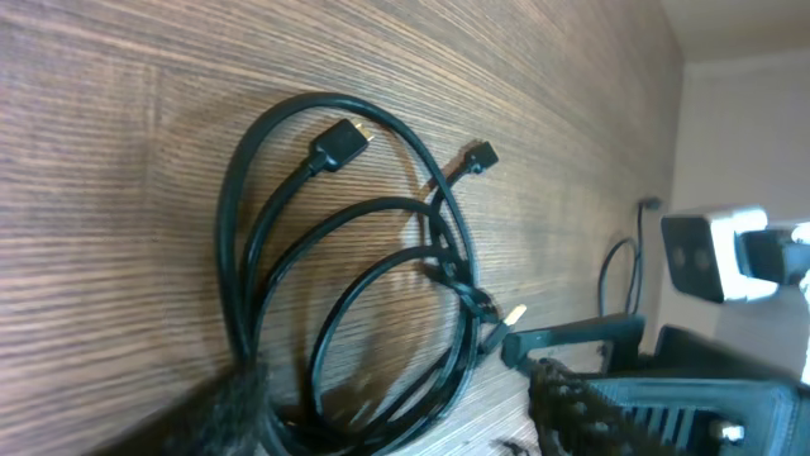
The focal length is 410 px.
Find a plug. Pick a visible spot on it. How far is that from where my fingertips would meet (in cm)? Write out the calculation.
Where the fingertips would meet: at (402, 374), depth ≈ 9.5 cm
Plug: at (338, 145), depth ≈ 16.7 cm
Ahead = object depth − fingertip depth = 16.7 − 9.5 = 7.2 cm
Right of the fingertips ≈ -2.6 cm
Down from the fingertips ≈ -6.8 cm
Total distance = √(ahead² + right² + down²) = √(7.2² + (-2.6)² + (-6.8)²) = 10.2 cm
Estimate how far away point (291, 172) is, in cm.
15.9
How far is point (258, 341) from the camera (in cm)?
15.5
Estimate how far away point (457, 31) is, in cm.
23.0
